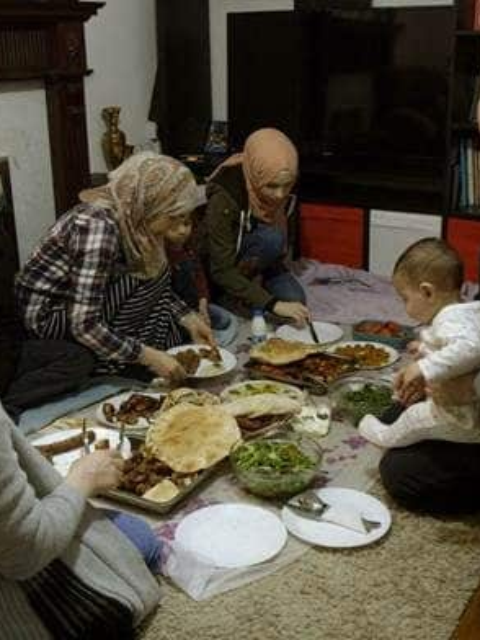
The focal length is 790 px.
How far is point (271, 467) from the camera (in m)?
2.043
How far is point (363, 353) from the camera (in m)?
2.820
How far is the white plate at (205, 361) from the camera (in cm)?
277.0
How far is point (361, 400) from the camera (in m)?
2.447
